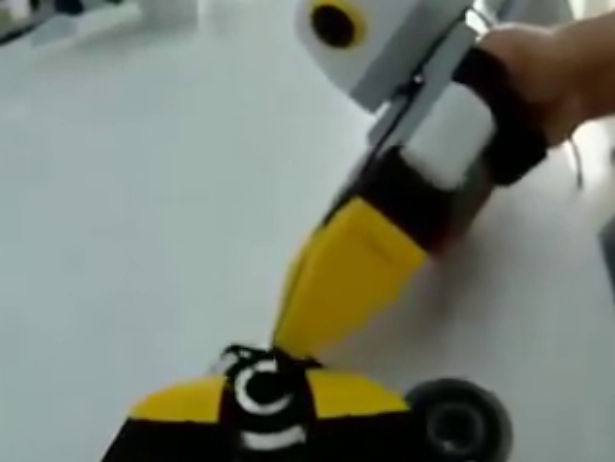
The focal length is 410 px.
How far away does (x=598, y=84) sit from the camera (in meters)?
0.162

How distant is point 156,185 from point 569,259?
0.818 feet

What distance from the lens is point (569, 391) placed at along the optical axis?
0.134 meters

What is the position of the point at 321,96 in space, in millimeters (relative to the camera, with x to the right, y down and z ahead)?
(14, -120, 357)

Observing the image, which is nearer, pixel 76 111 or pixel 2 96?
pixel 76 111

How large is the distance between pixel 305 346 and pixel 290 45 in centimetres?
47.1

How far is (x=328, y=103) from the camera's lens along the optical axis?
0.344m

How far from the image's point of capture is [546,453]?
11.6cm

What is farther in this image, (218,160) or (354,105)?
(354,105)

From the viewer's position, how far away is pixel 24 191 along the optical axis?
24.7 centimetres

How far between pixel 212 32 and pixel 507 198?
1.784ft

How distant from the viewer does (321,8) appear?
16.6 centimetres

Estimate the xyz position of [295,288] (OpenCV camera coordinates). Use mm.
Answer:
(-3, 17, 122)

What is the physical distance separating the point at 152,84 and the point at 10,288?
0.301 meters

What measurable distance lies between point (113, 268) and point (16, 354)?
0.219ft

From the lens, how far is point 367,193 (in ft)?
0.391

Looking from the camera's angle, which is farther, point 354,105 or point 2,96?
point 2,96

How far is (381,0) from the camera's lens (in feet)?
0.493

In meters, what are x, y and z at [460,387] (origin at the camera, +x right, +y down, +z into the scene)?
(0.050, 0.051, 0.121)

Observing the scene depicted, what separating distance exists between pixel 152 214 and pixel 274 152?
9.6 centimetres

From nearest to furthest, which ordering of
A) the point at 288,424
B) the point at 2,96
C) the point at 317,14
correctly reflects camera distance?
the point at 288,424, the point at 317,14, the point at 2,96

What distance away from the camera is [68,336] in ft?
0.514

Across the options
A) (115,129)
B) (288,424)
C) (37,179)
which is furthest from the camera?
(115,129)
